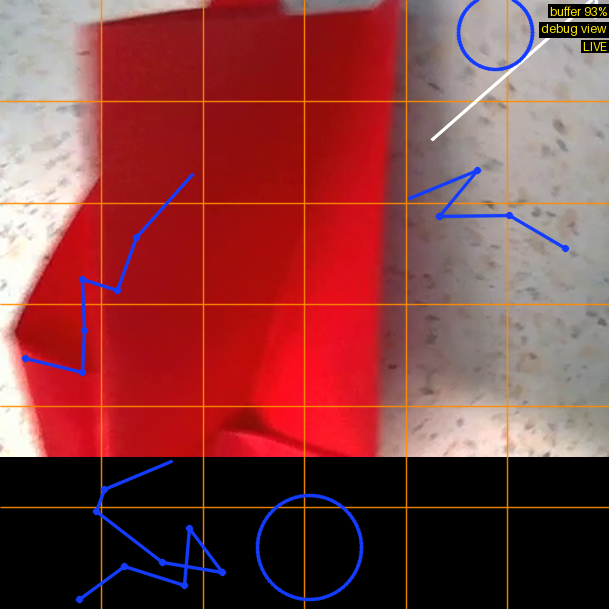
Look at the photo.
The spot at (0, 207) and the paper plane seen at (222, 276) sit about 110 millimeters from each other.
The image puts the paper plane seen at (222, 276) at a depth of 137 millimeters.
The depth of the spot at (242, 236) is 137 millimeters.
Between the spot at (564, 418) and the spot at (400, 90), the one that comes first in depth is the spot at (564, 418).
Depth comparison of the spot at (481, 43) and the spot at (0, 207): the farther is the spot at (0, 207).
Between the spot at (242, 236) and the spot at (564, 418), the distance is 75 millimeters.
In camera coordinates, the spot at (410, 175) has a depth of 149 millimeters.
